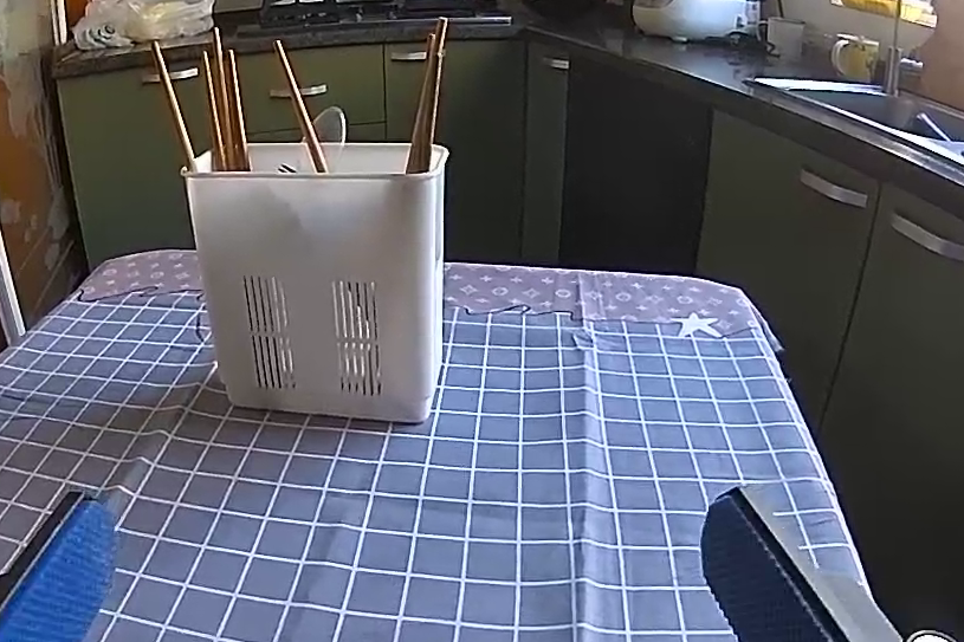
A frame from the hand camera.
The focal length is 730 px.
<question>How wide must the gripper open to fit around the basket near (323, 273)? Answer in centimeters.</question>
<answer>Something like 14.0cm.</answer>
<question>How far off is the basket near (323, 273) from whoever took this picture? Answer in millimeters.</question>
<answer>403mm or so.</answer>
